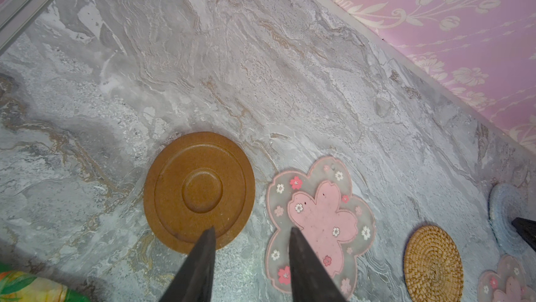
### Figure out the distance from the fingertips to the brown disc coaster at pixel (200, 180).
The gap from the gripper tips to the brown disc coaster at pixel (200, 180) is around 0.129 m.

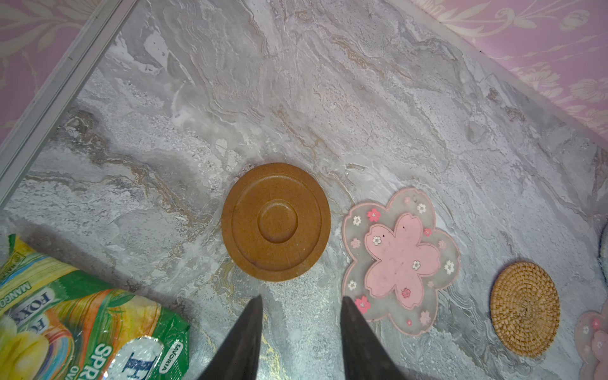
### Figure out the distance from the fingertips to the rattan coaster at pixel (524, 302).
The gap from the gripper tips to the rattan coaster at pixel (524, 302) is around 0.346 m.

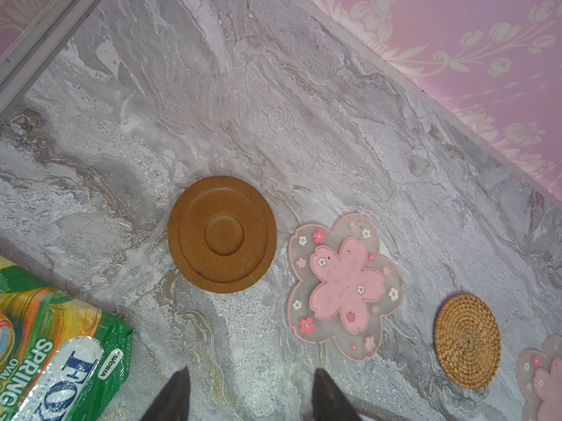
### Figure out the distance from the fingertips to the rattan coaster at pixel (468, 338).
The gap from the gripper tips to the rattan coaster at pixel (468, 338) is around 0.371 m.

